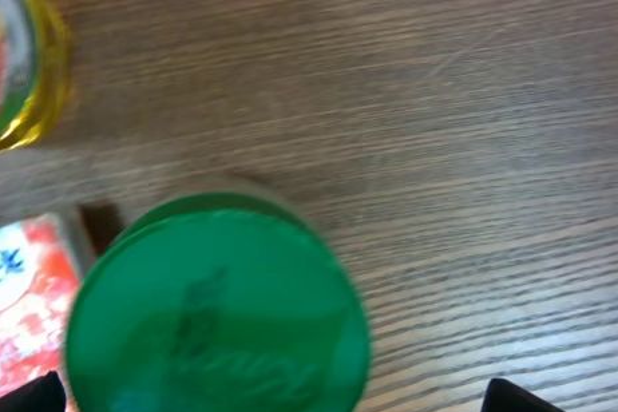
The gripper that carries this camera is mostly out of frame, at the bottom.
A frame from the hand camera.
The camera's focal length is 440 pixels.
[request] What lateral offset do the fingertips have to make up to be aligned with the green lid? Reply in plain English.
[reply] 1.1 centimetres to the left to line up with the green lid.
